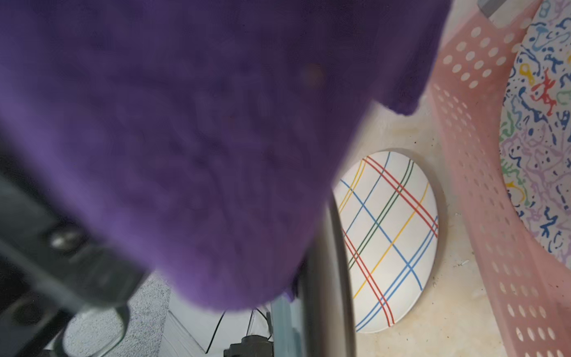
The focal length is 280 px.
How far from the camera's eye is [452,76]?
0.28m

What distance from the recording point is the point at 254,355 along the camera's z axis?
391 mm

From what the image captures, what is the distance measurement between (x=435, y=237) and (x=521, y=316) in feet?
0.45

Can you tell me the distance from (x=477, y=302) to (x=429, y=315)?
56 millimetres

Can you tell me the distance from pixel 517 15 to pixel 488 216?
0.17 m

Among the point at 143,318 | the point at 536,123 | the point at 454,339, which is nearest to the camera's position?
the point at 536,123

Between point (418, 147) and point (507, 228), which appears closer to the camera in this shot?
point (507, 228)

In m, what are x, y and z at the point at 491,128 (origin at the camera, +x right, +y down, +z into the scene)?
(0.212, -0.048, 0.266)

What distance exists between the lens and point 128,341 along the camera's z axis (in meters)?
0.62

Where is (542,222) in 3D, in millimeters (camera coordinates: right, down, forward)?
(213, 33, 200)

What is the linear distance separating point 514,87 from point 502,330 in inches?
8.09

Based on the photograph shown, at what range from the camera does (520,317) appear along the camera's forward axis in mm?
156

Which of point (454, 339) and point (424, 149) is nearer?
point (454, 339)

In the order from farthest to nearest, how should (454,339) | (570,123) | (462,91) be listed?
(462,91) → (454,339) → (570,123)

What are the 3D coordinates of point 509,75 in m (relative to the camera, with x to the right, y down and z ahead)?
(0.228, -0.097, 0.267)

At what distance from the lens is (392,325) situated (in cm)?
30.8

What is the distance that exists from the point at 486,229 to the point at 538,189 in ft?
0.23

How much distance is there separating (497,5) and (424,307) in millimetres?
278

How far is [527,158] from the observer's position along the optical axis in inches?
8.78

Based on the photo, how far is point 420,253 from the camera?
0.997 ft

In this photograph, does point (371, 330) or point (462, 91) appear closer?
point (462, 91)

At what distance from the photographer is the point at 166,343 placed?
25.65 inches

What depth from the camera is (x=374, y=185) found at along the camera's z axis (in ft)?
1.33
